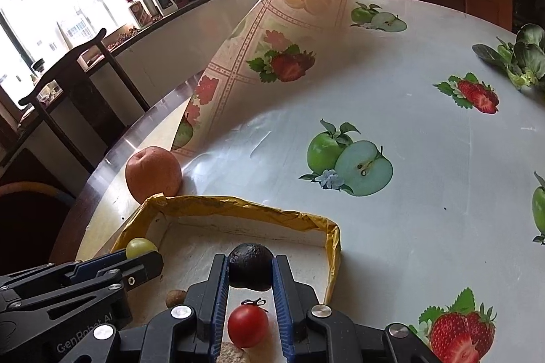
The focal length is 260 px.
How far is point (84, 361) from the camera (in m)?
0.051
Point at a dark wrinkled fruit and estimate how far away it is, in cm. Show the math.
Location: (250, 260)
Edge pixels: (249, 288), (251, 242)
Apparent size = √((251 − 249)² + (288 − 242)²) = 46 px
True size ≈ 2.3 cm
Distance from the camera = focal length × true size ÷ apparent size = 260 × 2.3 ÷ 46 = 13.0 cm
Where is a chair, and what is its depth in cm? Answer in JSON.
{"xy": [82, 83], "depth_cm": 82.4}
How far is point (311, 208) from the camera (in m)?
0.236
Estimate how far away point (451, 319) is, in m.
0.133
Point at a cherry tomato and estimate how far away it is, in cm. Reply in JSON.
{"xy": [247, 326], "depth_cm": 16.5}
